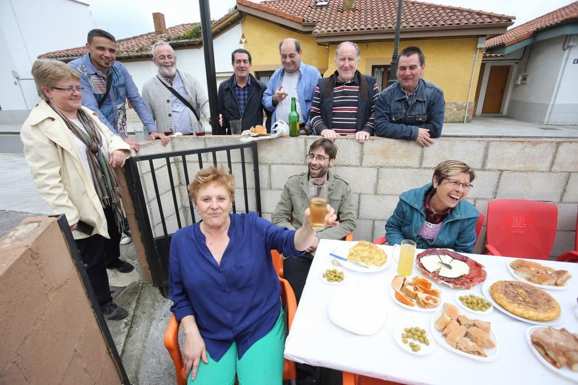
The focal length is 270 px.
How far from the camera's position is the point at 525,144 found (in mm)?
2402

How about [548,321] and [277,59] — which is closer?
[548,321]

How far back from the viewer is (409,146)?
2.57m

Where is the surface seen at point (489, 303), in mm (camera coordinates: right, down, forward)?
(1026, 569, 1359)

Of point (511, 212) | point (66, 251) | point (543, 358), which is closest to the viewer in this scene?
point (543, 358)

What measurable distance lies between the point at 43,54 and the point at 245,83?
21932mm

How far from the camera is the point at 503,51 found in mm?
12859

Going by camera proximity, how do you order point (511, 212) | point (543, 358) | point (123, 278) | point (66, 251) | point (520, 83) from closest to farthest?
point (543, 358), point (66, 251), point (511, 212), point (123, 278), point (520, 83)

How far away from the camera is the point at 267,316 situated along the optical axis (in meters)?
1.66

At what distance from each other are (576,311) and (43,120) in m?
3.28

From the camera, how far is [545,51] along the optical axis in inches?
485

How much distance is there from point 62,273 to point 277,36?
12.2m

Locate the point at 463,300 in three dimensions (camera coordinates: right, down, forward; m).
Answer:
(0.91, 0.57, 1.39)

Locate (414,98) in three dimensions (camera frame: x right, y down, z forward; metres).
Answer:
(1.21, -0.90, 2.56)

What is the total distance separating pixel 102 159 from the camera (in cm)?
214

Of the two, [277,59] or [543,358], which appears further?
[277,59]

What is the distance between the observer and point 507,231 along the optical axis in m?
2.46

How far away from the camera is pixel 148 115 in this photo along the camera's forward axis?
3182 mm

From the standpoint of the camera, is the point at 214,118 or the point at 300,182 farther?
the point at 214,118

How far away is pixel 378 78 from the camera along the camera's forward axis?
11945 millimetres

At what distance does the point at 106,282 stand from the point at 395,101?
3.15 m

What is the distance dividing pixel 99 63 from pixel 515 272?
384 cm

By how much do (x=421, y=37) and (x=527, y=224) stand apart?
10324 mm
